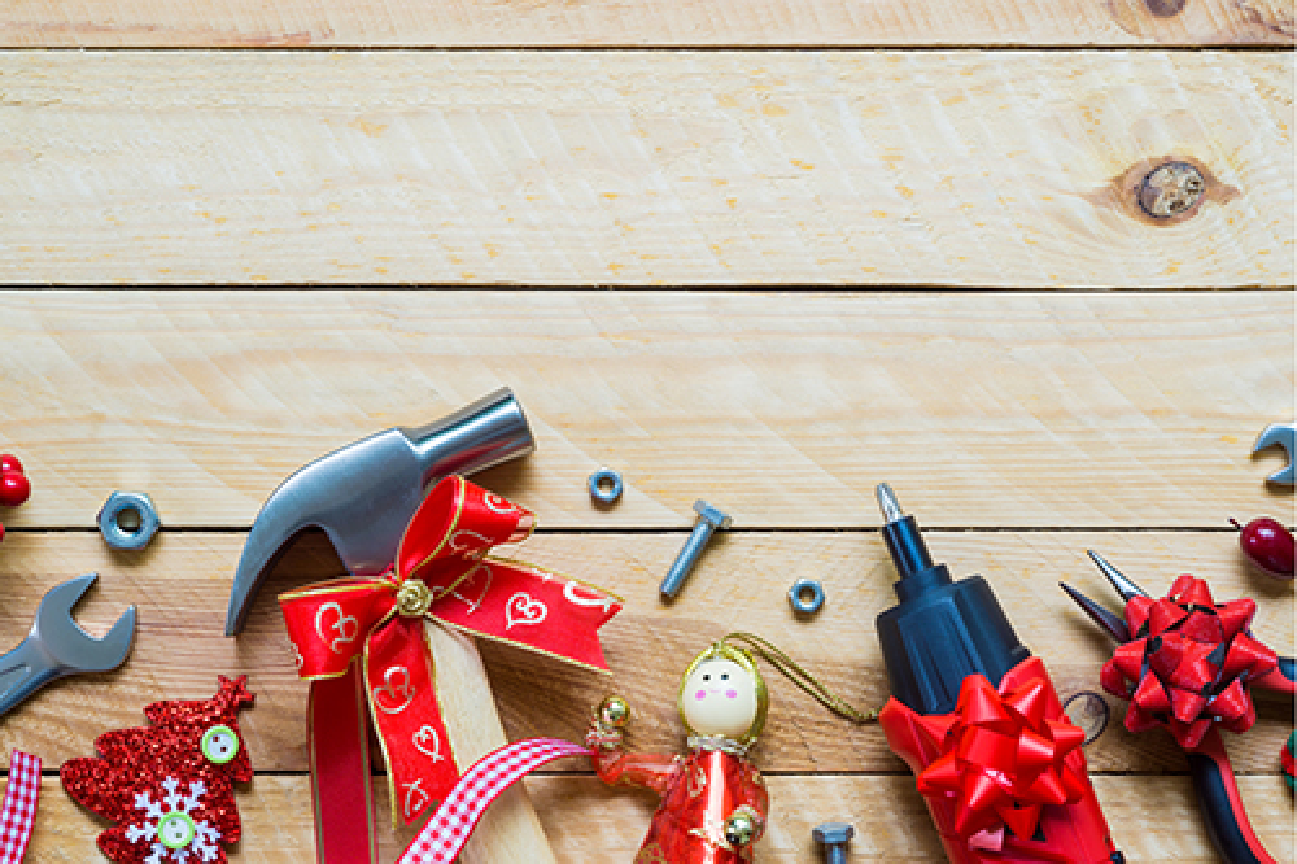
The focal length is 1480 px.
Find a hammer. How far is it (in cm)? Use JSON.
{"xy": [372, 540], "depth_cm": 53.0}
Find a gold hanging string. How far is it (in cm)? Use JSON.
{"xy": [800, 675], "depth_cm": 55.0}
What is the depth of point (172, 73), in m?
0.573
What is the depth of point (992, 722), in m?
0.484
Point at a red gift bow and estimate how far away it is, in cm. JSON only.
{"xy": [452, 603], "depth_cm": 52.3}
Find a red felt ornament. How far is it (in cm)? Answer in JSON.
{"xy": [169, 782], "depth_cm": 53.2}
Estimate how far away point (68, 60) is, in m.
0.572
